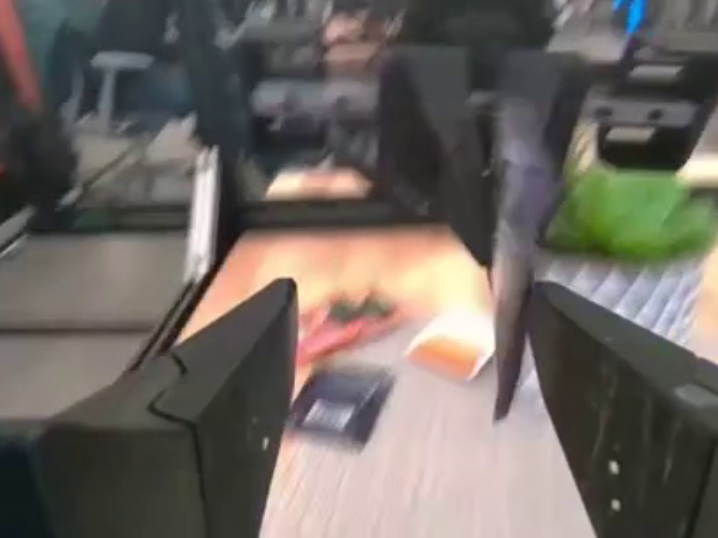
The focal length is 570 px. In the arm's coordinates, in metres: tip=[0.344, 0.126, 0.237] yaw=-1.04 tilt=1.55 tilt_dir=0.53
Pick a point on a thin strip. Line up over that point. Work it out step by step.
Thin strip: pixel (517, 258)
Where the gripper would land: below the image
Offset right in the image ≈ 0.031 m
Offset up in the image ≈ 0.049 m
Image right, in the arm's axes = (cos(yaw), sin(yaw)) = (cos(-1.04), sin(-1.04)) = (0.506, -0.862)
Image up, in the arm's axes = (-sin(yaw), cos(yaw)) = (0.862, 0.506)
Move = offset right * image right + offset up * image up = 0.031 * (0.506, -0.862) + 0.049 * (0.862, 0.506) = (0.058, -0.002) m
Target = tip + move = (0.344, 0.126) + (0.058, -0.002) = (0.402, 0.124) m
Length of the move = sqrt(0.058^2 + (-0.002)^2) = 0.058 m
Lined up to begin with (within 0.02 m)? 0.058 >= 0.02, so no
